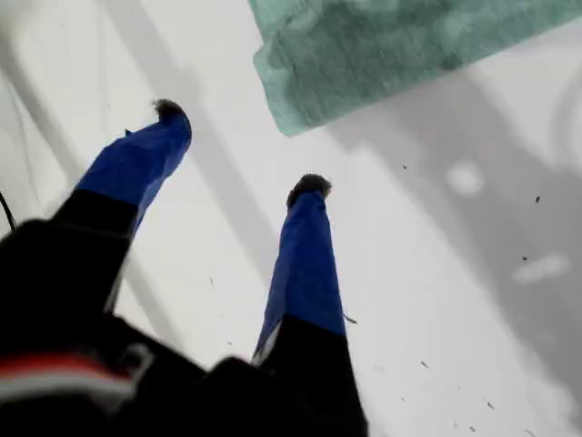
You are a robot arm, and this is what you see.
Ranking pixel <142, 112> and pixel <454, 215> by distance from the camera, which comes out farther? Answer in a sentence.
Comparing how far pixel <142, 112> and pixel <454, 215> are from the camera, the farther is pixel <142, 112>.
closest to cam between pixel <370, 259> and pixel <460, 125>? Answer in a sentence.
Looking at pixel <370, 259> and pixel <460, 125>, the camera sits closer to pixel <460, 125>.
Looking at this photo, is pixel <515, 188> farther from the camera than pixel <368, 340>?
no
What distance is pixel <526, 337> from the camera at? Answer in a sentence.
The distance between the lens and pixel <526, 337> is 0.205 m.
